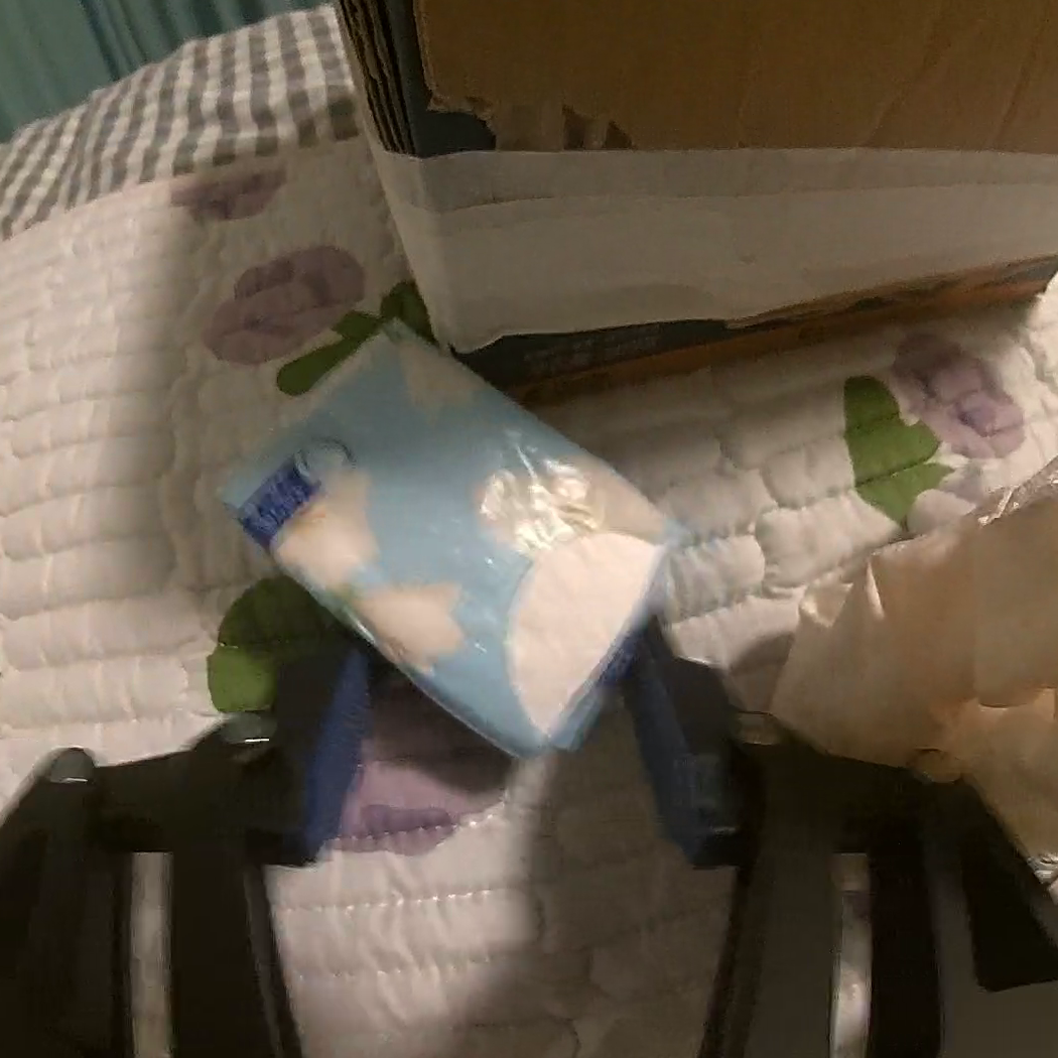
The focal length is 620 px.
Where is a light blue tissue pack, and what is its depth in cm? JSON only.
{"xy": [500, 565], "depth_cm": 10.0}
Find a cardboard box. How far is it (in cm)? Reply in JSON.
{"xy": [690, 97], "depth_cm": 7.2}
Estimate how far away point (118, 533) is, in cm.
12.9
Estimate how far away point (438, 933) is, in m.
0.088
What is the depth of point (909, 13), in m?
0.060
